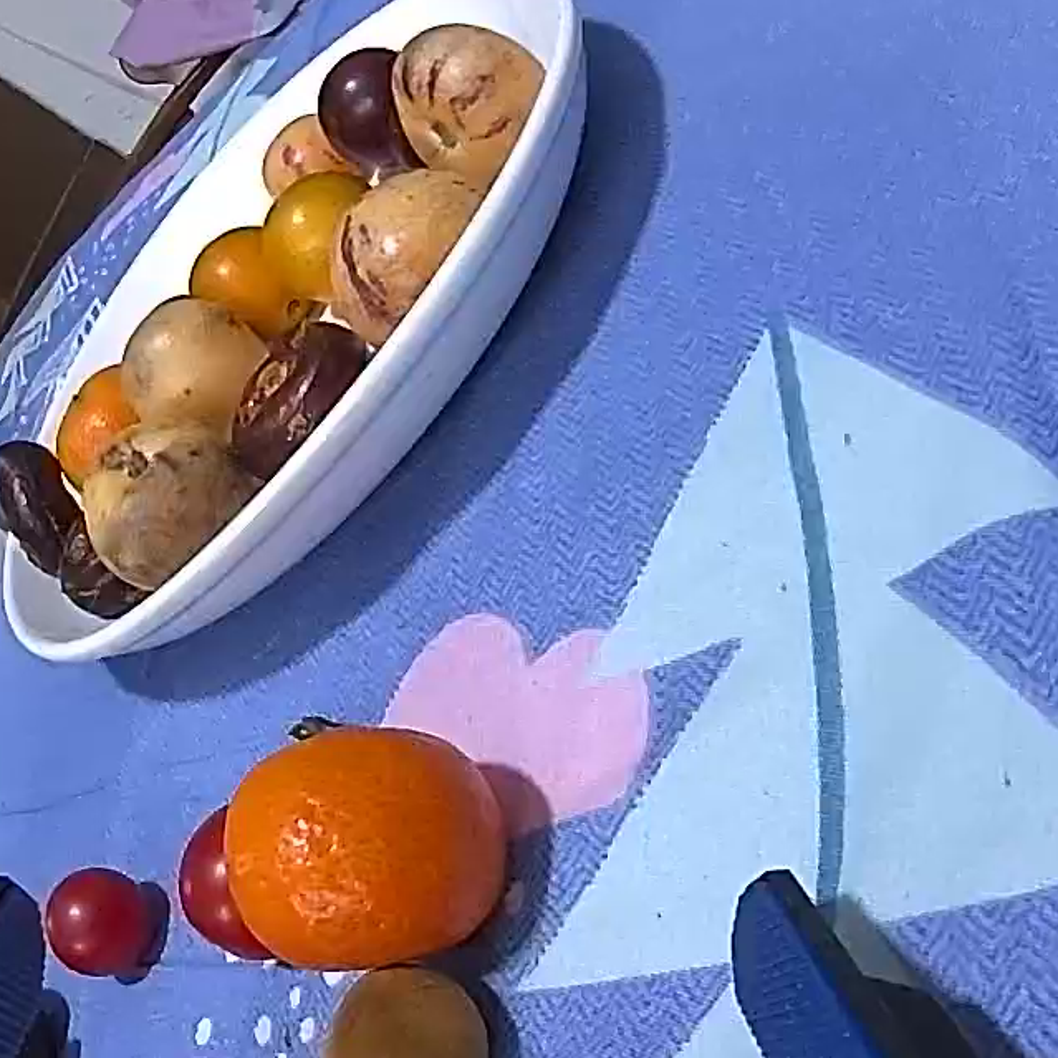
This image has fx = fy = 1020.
foreground pick, the white dish vs the loose orange - the loose orange
gripper opening for the loose orange - 43 mm
3D dist the white dish located at column 500, row 283 to the loose orange located at column 365, row 846 - 121 mm
